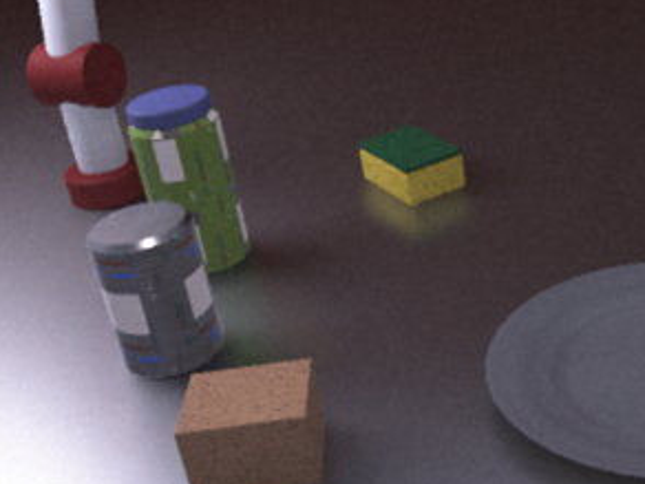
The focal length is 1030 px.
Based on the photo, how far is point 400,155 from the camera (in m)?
0.95

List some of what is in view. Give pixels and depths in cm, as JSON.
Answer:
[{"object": "sponge", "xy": [411, 164], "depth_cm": 92.8}, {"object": "can", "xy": [155, 288], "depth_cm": 71.7}]

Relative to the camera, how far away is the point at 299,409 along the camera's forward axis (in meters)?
0.60

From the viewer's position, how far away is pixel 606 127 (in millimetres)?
1027

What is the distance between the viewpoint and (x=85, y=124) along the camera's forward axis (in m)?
1.03

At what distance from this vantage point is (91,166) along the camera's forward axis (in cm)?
105.4

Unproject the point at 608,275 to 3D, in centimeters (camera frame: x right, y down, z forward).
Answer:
(20.9, 2.4, 73.7)

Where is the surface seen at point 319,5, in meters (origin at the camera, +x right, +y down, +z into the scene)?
(-0.004, -0.386, 1.690)

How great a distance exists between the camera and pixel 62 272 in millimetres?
945

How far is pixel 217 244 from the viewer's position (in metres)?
0.87

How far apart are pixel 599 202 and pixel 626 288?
172 mm

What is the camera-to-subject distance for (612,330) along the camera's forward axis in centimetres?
69.3
